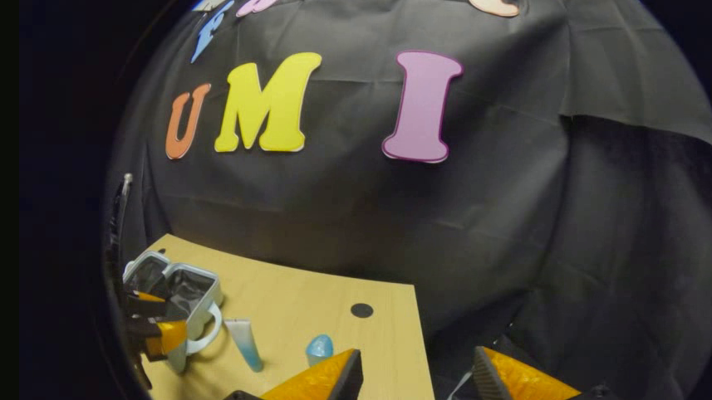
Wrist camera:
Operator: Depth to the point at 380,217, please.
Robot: That's 29.8 inches.
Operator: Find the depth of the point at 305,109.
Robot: Looks like 28.1 inches.
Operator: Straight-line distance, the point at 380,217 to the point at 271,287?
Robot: Straight line: 15.0 inches.
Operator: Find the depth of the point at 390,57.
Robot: It's 25.5 inches away.
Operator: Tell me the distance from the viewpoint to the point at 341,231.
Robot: The depth is 30.8 inches.
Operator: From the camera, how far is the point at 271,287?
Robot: Approximately 28.0 inches.
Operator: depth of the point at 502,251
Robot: 29.3 inches from the camera.
